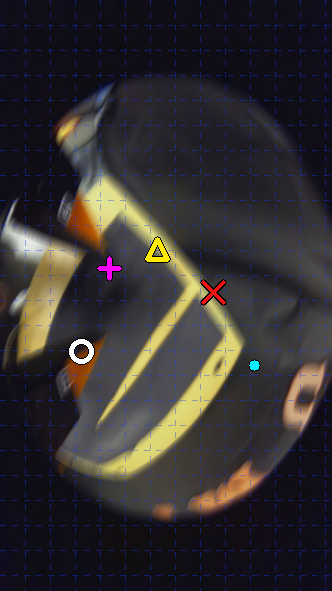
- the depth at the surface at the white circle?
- The surface at the white circle has a depth from the camera of 9.5 cm.
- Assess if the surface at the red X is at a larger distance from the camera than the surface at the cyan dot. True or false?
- true
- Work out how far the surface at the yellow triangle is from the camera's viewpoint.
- The range from the camera to the surface at the yellow triangle is 28.9 cm.
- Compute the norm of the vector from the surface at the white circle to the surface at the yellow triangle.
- As the crow flies, the surface at the white circle to the surface at the yellow triangle is 24.7 cm.
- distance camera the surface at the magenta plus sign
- Relative to the camera, the surface at the magenta plus sign sits at a depth of 25.0 cm.
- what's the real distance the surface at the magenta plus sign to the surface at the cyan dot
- Between the surface at the magenta plus sign and the surface at the cyan dot, the distance is 77.6 cm.
